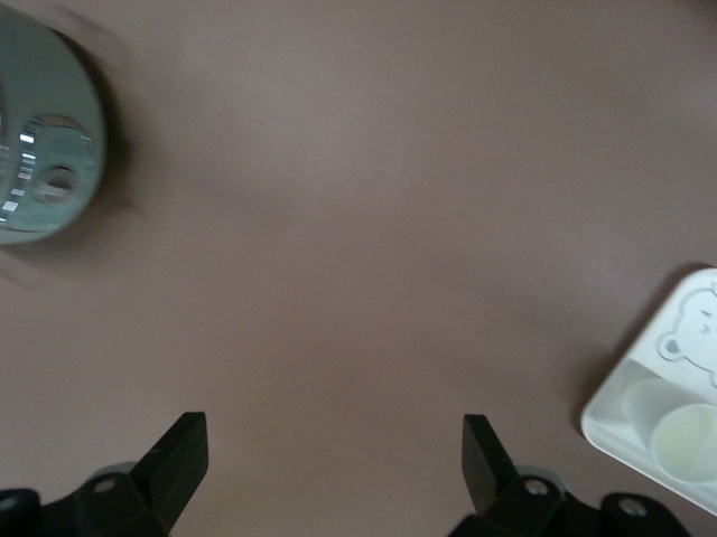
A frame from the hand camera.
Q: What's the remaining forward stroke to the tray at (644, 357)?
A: 27.9 centimetres
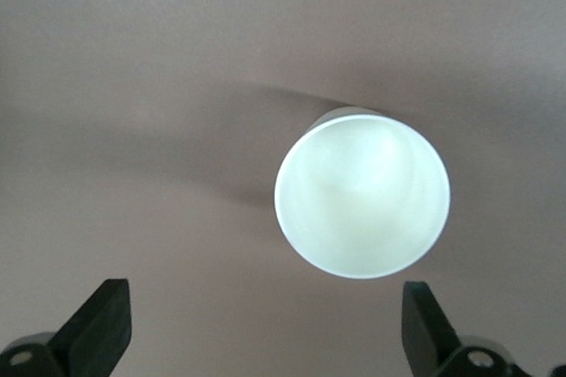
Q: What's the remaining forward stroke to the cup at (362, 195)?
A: 11.8 centimetres
